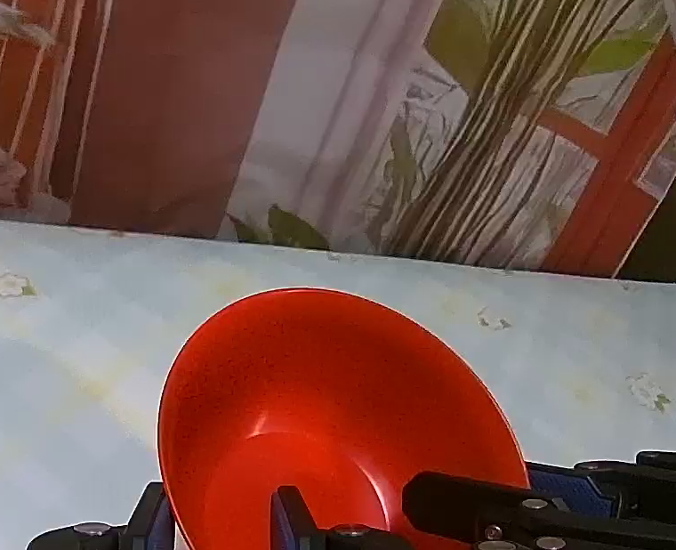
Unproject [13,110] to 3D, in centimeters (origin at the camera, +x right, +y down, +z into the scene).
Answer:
(-19.6, -10.6, 36.2)

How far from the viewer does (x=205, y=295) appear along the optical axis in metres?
0.346

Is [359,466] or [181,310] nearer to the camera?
[359,466]

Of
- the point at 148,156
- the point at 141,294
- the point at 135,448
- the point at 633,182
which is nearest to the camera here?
the point at 135,448

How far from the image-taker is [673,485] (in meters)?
0.210

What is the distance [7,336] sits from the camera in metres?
0.272

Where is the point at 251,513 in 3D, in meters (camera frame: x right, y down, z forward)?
(-0.023, 0.067, 0.176)

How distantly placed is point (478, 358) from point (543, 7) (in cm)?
23.8

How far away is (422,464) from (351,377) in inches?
1.44

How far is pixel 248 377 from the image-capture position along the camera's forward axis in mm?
195

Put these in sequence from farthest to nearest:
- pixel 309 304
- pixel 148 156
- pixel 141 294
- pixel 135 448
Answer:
pixel 148 156, pixel 141 294, pixel 135 448, pixel 309 304

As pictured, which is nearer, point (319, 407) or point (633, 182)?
point (319, 407)

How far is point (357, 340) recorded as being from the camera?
0.682 ft

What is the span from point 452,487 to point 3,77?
0.337 meters

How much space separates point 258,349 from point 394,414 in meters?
0.050

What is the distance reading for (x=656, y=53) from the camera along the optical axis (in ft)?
1.474

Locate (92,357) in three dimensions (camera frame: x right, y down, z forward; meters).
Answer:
(-0.112, 0.037, 0.283)

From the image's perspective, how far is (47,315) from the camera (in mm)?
292

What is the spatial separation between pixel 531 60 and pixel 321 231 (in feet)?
0.669

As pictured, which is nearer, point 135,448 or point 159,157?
point 135,448

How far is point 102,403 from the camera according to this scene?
26.6 cm

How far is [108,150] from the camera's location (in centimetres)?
40.5

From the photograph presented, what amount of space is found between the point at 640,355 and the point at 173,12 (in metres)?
0.413
